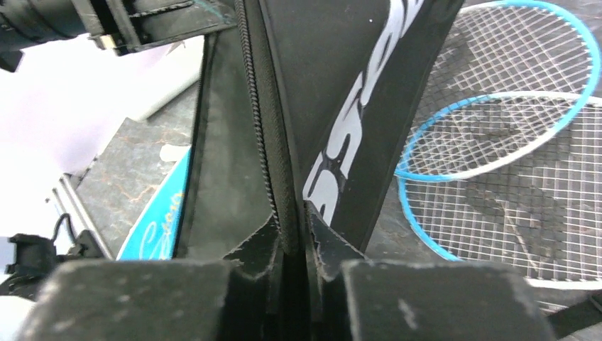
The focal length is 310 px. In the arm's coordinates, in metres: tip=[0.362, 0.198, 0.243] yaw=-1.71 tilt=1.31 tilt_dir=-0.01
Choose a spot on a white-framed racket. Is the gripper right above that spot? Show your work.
White-framed racket: pixel (521, 46)
Going straight down, the gripper lands at: (388, 256)
Gap right in the picture ≈ 0.173 m
Gap up in the picture ≈ 0.216 m
Picture right, in the arm's axes = (cos(yaw), sin(yaw)) = (cos(-1.71), sin(-1.71)) = (-0.139, -0.990)
Picture up, in the arm's axes = (-sin(yaw), cos(yaw)) = (0.990, -0.139)
Move = gap right × picture right + gap up × picture up = 0.173 × (-0.139, -0.990) + 0.216 × (0.990, -0.139) = (0.190, -0.201) m
Goal = tip + move = (0.362, 0.198) + (0.190, -0.201) = (0.552, -0.003) m
Distance to move = √(0.190² + (-0.201)²) = 0.277 m
Lined up (within 0.02 m)? 0.277 ≥ 0.02, so no
